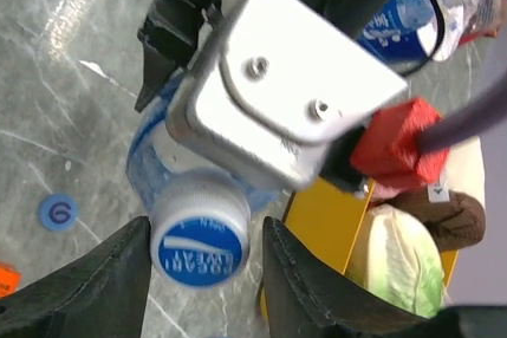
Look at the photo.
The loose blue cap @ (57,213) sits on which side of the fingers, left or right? Left.
